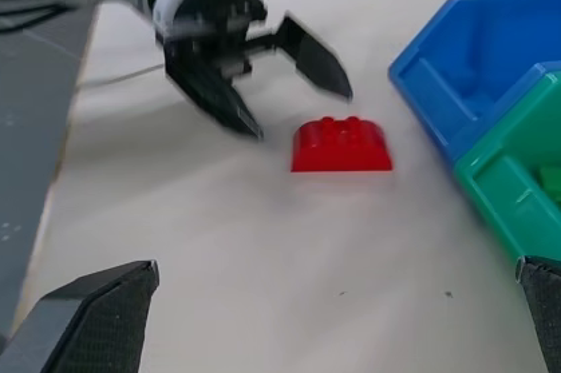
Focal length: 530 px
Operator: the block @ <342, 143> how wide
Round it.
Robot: 3 cm.
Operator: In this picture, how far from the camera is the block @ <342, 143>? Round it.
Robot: 32 cm.
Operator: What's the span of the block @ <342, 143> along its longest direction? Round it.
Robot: 6 cm.
